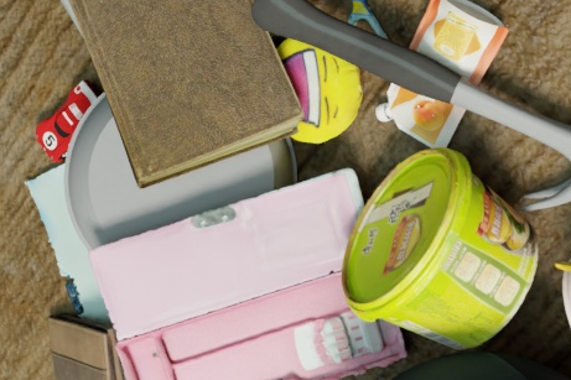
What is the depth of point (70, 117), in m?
1.066
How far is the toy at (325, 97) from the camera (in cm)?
96.6
